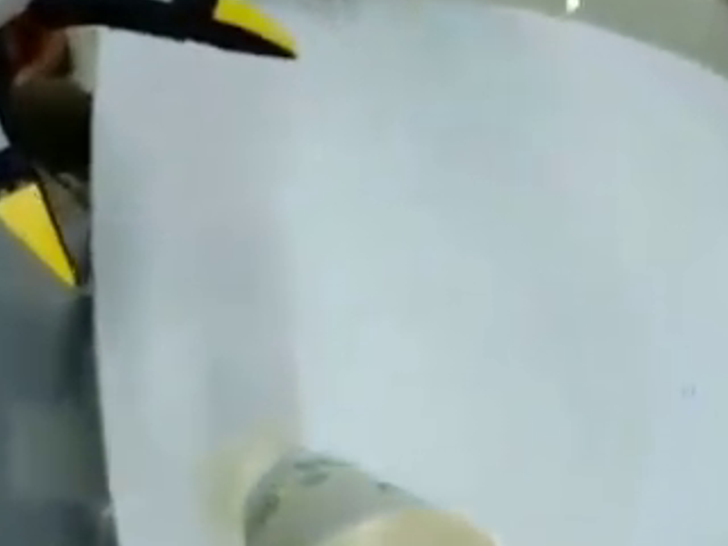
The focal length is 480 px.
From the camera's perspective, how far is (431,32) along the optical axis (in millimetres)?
522

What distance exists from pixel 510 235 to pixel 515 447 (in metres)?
0.19

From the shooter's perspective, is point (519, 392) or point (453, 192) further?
point (453, 192)

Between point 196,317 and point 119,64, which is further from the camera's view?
point 119,64

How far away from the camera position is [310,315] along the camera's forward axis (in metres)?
0.39

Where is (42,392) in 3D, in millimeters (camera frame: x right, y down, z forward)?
(-251, 86, 309)

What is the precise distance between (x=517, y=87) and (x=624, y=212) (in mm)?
179

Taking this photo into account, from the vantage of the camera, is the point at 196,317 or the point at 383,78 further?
the point at 383,78

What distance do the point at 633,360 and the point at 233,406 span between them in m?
0.39

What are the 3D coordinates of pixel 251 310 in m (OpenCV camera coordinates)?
(-0.090, 0.030, 0.378)

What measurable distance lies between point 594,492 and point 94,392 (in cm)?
46.8

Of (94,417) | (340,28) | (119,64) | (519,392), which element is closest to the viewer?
(94,417)

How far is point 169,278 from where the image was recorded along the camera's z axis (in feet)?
1.23

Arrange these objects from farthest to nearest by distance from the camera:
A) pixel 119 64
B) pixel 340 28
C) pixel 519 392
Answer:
pixel 340 28, pixel 119 64, pixel 519 392

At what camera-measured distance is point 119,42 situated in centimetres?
45.4

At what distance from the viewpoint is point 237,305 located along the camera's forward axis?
0.38 meters

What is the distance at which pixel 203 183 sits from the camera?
0.41 m

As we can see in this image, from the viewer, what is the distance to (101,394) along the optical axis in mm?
334

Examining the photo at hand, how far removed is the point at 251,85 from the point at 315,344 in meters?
0.27

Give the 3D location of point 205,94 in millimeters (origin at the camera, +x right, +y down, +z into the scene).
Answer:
(-144, -185, 441)

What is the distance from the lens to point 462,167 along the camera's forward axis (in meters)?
0.46

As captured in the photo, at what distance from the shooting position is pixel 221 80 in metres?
0.45

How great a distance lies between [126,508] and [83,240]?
9.41 inches
